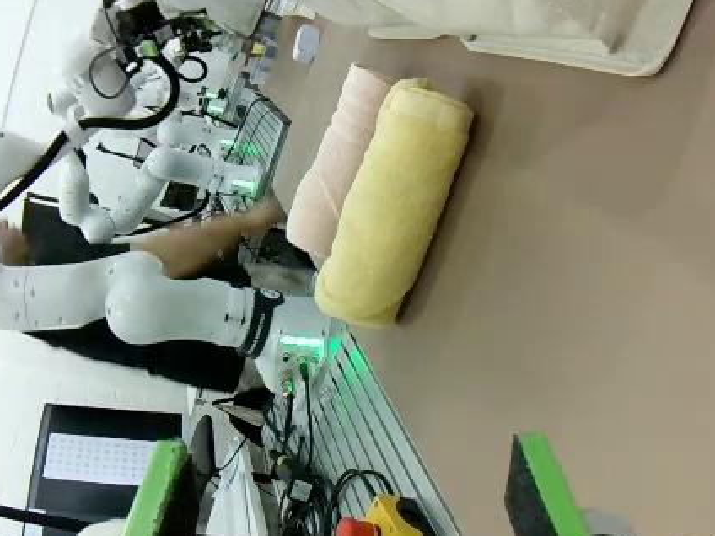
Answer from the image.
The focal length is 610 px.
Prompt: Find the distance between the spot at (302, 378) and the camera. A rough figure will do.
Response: Roughly 108 centimetres.

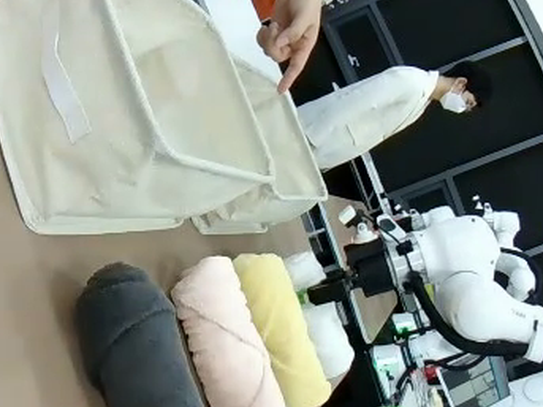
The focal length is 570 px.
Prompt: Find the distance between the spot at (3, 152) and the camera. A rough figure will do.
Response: Roughly 43 centimetres.

